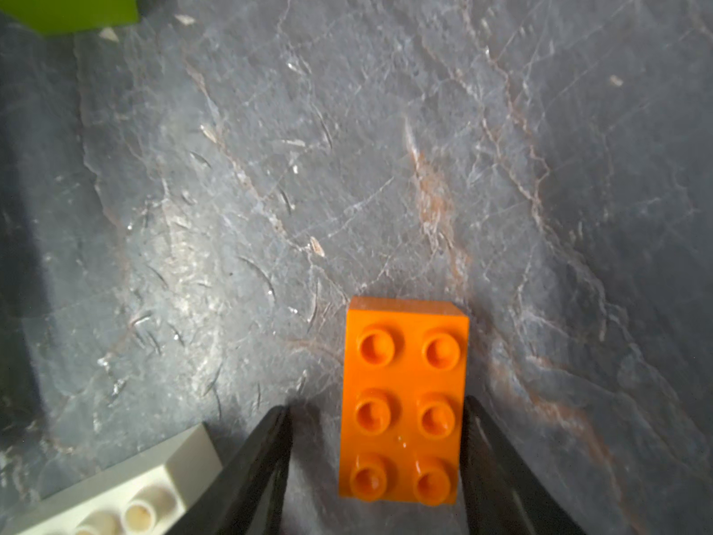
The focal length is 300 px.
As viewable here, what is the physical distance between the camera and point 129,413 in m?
0.10

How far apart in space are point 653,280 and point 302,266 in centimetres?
11.4

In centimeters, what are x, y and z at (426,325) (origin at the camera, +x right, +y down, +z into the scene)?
(1.8, 1.4, 7.8)

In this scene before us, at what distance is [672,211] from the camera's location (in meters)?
0.09

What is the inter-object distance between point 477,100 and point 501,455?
3.64 inches

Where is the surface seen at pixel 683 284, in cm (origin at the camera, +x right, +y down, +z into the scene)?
(10.7, 0.5, 9.3)

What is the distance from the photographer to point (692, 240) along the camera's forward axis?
0.302 feet

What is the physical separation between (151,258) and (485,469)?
0.11 m

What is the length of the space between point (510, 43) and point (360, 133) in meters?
0.05

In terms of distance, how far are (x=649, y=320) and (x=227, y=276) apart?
0.456ft

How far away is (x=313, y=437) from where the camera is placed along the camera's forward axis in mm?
103

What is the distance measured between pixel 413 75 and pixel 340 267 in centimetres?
6.2

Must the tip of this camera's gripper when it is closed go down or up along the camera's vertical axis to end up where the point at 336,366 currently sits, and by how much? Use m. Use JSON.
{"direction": "up", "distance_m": 0.018}

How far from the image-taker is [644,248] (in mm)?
93

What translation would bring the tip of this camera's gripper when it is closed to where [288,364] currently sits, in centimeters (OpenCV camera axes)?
(-2.7, -1.8, 0.5)

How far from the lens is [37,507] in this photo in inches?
4.13

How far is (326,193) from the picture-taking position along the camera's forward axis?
3.81 inches

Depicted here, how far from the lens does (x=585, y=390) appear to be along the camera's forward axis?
0.10 metres

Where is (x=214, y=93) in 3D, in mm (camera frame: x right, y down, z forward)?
(-45, -52, 96)

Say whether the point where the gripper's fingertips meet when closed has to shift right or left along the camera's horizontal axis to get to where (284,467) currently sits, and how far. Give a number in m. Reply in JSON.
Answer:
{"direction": "left", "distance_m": 0.023}

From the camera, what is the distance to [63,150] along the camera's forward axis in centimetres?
10.0

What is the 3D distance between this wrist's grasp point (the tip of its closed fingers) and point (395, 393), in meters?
0.03
